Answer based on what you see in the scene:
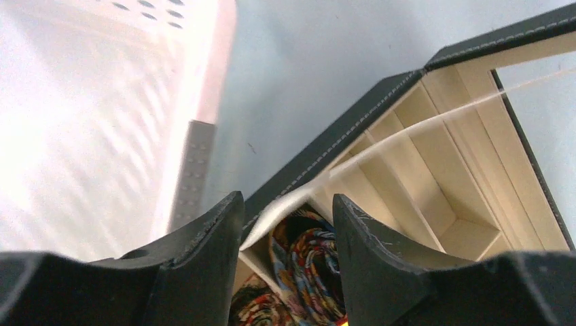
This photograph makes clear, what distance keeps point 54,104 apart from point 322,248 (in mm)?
195

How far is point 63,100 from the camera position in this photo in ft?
0.576

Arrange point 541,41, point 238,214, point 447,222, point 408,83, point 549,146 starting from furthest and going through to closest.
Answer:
1. point 549,146
2. point 447,222
3. point 408,83
4. point 541,41
5. point 238,214

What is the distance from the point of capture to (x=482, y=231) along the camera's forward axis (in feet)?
0.901

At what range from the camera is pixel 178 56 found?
196 millimetres

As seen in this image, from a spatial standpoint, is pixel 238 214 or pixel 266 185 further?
pixel 266 185

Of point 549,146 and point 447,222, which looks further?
point 549,146

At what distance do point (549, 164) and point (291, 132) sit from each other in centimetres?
34.1

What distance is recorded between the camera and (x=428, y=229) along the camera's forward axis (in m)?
0.242

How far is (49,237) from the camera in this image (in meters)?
0.181

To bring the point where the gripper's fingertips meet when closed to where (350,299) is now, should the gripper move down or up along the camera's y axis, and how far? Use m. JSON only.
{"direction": "down", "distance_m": 0.025}

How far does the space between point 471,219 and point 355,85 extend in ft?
0.584

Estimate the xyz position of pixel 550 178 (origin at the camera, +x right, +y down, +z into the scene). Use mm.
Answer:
(323, 19, 359)

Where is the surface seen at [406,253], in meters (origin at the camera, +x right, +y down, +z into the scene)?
(0.029, 0.022, 0.073)

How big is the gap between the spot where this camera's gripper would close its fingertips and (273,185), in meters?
0.062

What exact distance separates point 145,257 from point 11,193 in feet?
0.554

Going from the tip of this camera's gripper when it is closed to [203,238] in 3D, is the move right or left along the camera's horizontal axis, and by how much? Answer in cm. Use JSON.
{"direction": "left", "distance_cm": 2.3}

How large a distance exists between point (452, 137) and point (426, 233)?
0.272 feet

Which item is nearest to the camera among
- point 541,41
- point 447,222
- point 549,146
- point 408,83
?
point 541,41

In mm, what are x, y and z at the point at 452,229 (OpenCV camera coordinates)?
(166, 67, 298)

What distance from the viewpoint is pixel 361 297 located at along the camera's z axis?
78 mm

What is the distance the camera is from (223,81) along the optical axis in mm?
208

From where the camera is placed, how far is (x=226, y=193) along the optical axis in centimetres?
21.8

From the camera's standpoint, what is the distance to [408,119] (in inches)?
10.02

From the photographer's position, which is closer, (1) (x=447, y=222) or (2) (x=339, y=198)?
(2) (x=339, y=198)

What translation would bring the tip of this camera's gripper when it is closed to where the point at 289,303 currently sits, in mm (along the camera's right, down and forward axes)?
(2, 72, 37)

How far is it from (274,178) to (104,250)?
125 millimetres
